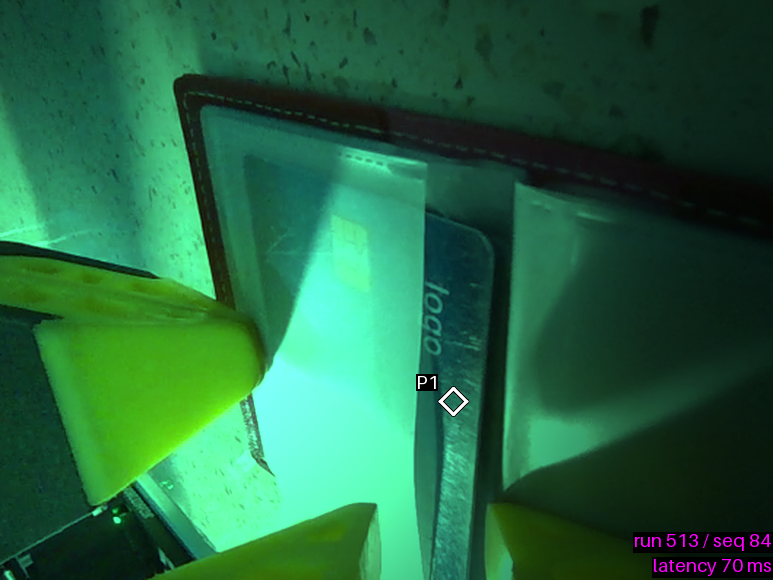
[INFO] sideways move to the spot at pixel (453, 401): 3mm right
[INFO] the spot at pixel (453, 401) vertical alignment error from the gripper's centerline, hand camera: 22mm up
